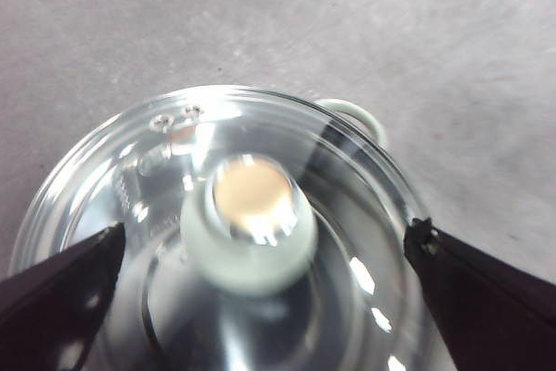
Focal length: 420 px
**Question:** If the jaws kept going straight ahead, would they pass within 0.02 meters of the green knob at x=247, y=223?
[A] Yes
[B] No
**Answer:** B

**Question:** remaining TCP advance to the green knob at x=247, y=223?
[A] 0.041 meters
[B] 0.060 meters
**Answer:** B

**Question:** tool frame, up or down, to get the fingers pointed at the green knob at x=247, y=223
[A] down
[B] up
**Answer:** A

